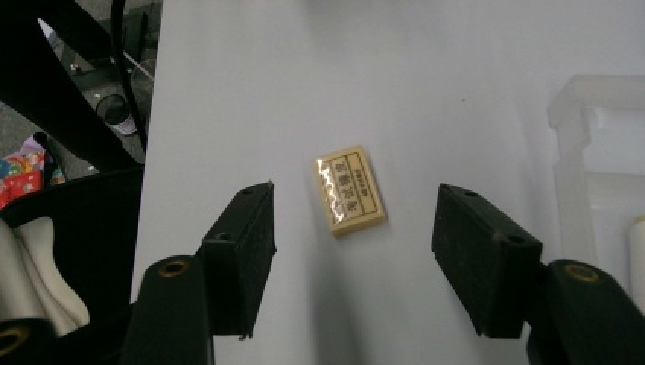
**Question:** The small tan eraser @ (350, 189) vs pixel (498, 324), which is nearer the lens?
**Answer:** Pixel (498, 324).

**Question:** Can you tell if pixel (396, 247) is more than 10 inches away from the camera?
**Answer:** No.

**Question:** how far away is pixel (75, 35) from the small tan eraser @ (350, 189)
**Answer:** 53.7 inches.

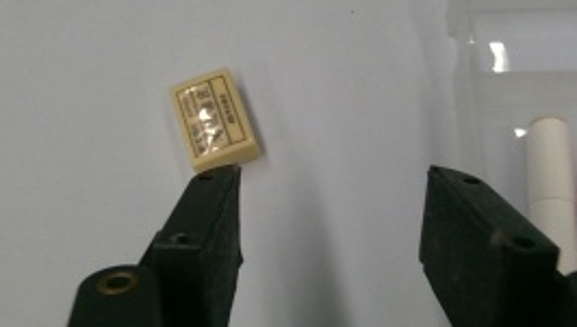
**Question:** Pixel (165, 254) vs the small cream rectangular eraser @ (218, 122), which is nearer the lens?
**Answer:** Pixel (165, 254).

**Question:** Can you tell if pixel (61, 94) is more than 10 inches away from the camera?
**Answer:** No.

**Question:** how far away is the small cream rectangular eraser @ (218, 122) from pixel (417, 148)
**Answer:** 2.7 inches.

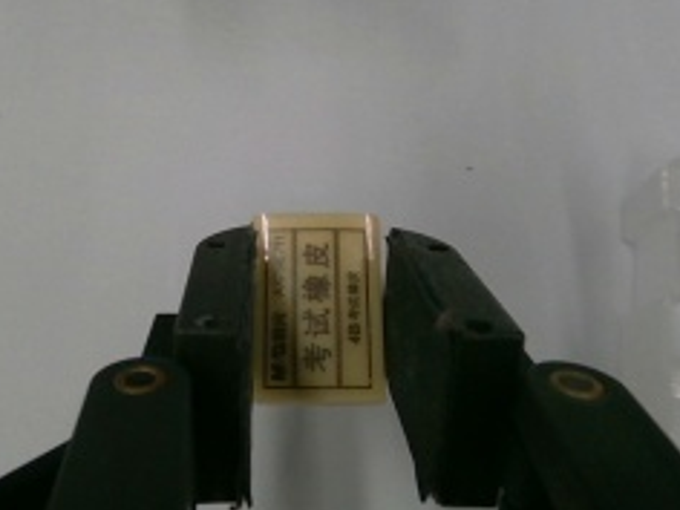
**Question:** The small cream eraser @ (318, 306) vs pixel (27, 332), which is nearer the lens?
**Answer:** The small cream eraser @ (318, 306).

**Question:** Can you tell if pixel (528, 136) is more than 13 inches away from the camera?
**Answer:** No.

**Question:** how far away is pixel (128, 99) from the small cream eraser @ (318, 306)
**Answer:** 3.9 inches.

